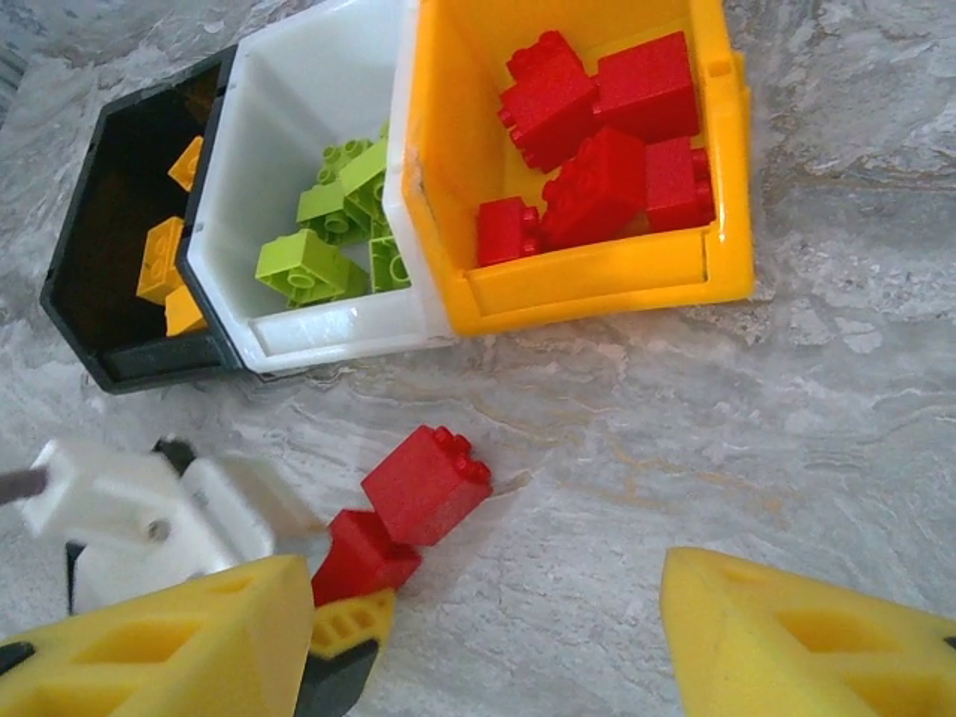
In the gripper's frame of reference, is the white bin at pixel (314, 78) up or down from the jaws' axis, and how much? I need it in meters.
The gripper's vertical error to the white bin at pixel (314, 78), expressed in its own frame, is 0.076 meters up.
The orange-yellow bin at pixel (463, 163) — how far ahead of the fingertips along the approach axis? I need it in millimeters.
202 millimeters along the approach axis.
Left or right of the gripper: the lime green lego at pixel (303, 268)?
From what I can see, left.
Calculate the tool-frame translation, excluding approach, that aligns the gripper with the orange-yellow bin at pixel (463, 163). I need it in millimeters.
It's 8 millimeters left and 40 millimeters up in the gripper's frame.
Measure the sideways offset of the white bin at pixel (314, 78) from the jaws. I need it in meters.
Just about 0.095 meters left.
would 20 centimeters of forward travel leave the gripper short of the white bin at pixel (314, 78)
Yes
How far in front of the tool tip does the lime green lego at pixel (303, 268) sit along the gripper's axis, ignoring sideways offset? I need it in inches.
Still 7.8 inches.
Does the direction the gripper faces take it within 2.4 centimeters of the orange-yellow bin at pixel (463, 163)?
No
